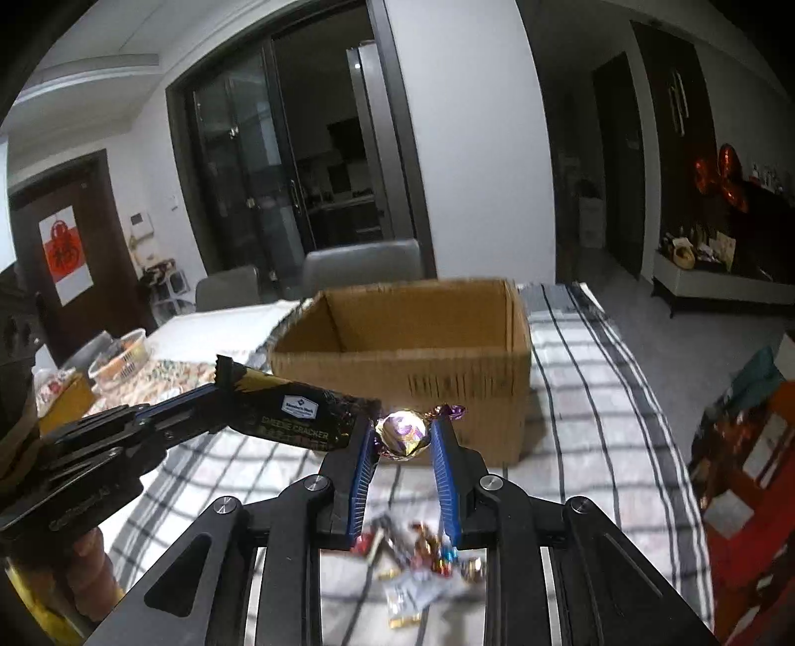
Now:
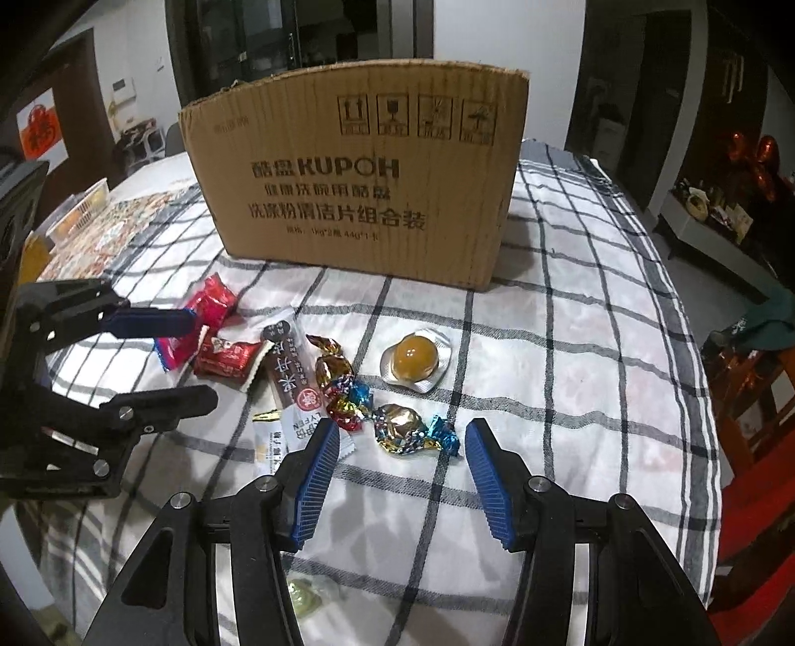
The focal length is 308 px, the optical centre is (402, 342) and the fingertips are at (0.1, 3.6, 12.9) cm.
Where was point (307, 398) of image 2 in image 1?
[417, 563]
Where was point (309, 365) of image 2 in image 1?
[411, 543]
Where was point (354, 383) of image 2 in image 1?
[444, 549]
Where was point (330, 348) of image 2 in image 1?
[422, 530]
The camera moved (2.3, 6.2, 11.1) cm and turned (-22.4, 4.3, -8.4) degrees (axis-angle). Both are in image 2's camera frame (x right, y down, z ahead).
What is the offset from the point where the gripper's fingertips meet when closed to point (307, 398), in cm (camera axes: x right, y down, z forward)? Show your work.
Same point in image 1: (417, 563)
Lens distortion: large, but it has little effect on this depth
With the camera's turn undone = (417, 563) rotated by (22.4, -4.3, 8.4) degrees = (374, 413)
Parallax in x = 374 - 307 = 67 px
Pixels from centre = 374 - 402 = -28 px
Depth = (focal length * move right - pixels from centre * move ahead) / parallax = (308 * 2.3 - (-28) * 11.1) / 67 = (708.4 - (-310.8)) / 67 = 1019.2 / 67 = 15.2 cm
Right of the camera ~ -4.9 cm
Down from the camera ~ 2.9 cm
Offset = (right, down, depth) - fingertips = (-4.9, 2.9, 15.2) - (0.1, 3.6, 12.9) = (-5.0, -0.7, 2.3) cm
Between the fingers? no
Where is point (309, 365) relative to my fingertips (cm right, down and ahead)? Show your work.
Same point in image 1: (411, 543)
Lens distortion: large, but it has little effect on this depth
With the camera's turn undone = (411, 543) rotated by (22.4, -4.3, 8.4) degrees = (371, 399)
Parallax in x = 371 - 309 = 62 px
Pixels from centre = 371 - 402 = -31 px
Depth = (focal length * move right - pixels from centre * move ahead) / parallax = (308 * 2.3 - (-31) * 11.1) / 62 = (708.4 - (-344.1)) / 62 = 1052.5 / 62 = 17.0 cm
Right of the camera ~ -5.3 cm
Down from the camera ~ 1.3 cm
Offset = (right, down, depth) - fingertips = (-5.3, 1.3, 17.0) - (0.1, 3.6, 12.9) = (-5.4, -2.3, 4.1) cm
Between the fingers? no
